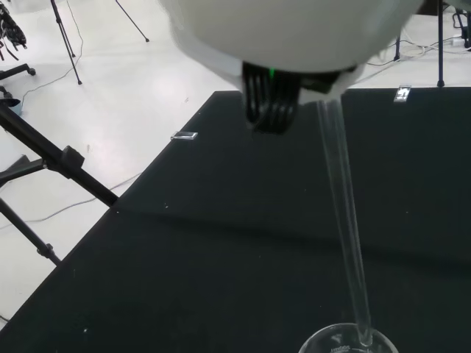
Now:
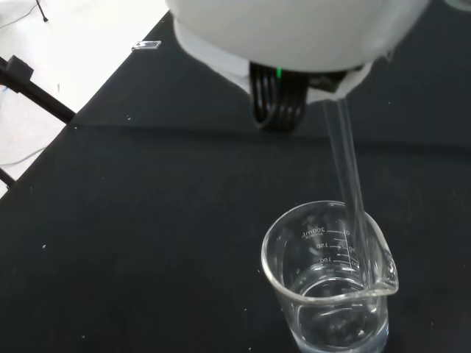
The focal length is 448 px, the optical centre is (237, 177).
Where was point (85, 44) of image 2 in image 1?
[116, 108]
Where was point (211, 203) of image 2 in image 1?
[241, 299]
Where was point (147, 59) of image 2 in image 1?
[184, 149]
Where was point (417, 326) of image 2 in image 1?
out of view
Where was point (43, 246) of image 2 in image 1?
[85, 330]
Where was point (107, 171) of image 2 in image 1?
[145, 258]
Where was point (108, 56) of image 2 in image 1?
[137, 121]
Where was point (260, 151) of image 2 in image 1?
[287, 250]
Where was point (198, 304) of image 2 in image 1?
out of view
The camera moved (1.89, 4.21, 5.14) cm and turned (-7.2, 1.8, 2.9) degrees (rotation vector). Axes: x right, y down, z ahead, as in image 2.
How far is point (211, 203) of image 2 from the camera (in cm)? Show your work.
Match in image 1: (241, 299)
Lens distortion: small
Without the rotation = (241, 299) rotated by (7.2, -1.8, -2.9) degrees = (232, 240)
Shift in y = 240 - 203 = 37 px
Pixels from centre = 240 - 177 = 63 px
Depth = (focal length · move down - pixels from centre · move ahead) / shift = (448 · 4.21 - 63 · 5.14) / 37 = (1886.08 - 323.82) / 37 = 1562.26 / 37 = 42.2 cm
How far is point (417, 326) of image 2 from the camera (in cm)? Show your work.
Match in image 1: out of view, so can't triangulate
Estimated depth ≈ 30.4 cm
